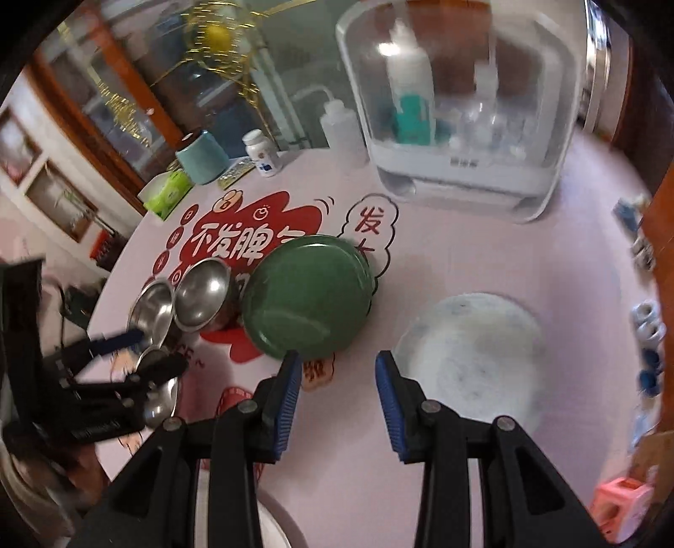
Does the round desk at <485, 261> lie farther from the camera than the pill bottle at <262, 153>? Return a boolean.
false
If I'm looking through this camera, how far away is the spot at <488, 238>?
30.3 centimetres from the camera.
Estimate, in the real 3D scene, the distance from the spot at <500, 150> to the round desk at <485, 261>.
They're about 14.2 centimetres apart.
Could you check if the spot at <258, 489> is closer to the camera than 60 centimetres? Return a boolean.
true
